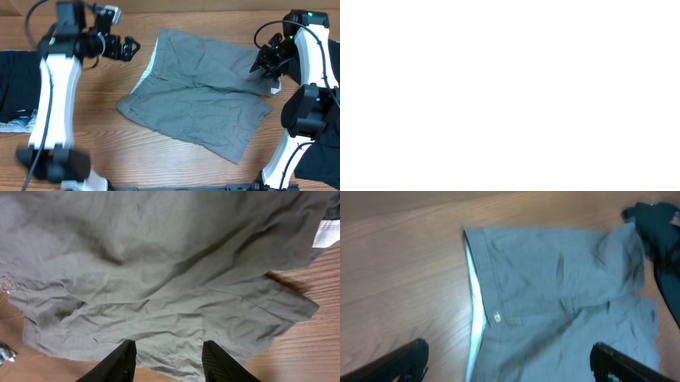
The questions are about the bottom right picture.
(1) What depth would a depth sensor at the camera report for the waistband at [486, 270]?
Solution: 15.4in
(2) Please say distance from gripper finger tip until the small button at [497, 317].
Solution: 10.9in
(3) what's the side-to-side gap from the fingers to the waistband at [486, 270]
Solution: 2.2in to the left
